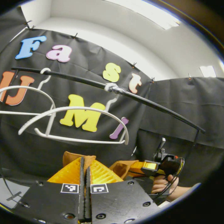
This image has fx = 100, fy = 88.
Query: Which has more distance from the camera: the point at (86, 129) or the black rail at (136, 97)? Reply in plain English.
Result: The point at (86, 129) is further away.
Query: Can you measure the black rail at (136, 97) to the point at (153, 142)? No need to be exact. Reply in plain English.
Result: Approximately 81 cm.
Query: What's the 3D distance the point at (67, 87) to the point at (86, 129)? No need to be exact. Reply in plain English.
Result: About 42 cm apart.
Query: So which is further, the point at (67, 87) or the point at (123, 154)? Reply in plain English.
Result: Looks like the point at (123, 154).
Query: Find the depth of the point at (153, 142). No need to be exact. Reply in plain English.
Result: I'd say 89 cm.
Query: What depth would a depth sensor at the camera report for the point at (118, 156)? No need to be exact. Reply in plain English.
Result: Looks like 101 cm.
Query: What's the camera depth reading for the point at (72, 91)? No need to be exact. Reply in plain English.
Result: Looks like 70 cm.
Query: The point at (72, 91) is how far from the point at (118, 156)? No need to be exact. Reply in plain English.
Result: That's roughly 90 cm.
